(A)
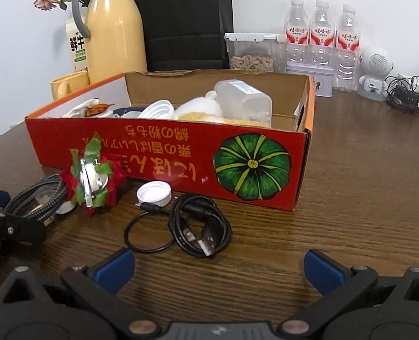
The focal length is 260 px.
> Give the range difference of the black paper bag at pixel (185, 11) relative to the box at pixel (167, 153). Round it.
31 centimeters.
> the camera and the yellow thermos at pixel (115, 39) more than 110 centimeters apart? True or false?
False.
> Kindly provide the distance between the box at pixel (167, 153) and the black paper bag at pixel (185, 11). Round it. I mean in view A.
47 centimeters.
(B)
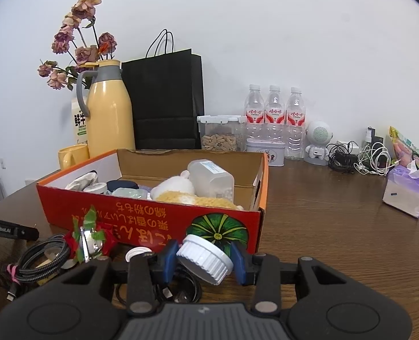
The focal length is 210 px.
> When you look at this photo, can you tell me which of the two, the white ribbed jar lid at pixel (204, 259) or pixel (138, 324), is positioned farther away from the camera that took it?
The white ribbed jar lid at pixel (204, 259).
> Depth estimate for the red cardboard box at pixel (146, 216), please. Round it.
20 centimeters.
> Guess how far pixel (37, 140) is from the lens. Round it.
90 centimeters.
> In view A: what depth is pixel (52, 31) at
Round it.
76 centimeters.
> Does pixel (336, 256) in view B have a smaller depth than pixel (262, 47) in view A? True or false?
True.
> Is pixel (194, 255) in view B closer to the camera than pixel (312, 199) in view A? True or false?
True.
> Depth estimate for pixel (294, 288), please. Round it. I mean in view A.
14 centimeters.
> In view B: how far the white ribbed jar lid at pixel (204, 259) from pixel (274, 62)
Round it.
65 centimeters.
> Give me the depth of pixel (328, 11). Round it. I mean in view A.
50 centimeters.
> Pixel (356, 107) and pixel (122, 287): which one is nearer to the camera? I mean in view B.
Pixel (122, 287).
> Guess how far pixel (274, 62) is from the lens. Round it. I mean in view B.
59 centimeters.
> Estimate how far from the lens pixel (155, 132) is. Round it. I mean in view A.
20 centimeters.
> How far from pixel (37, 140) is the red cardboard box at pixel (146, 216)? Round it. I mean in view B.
115 centimeters.
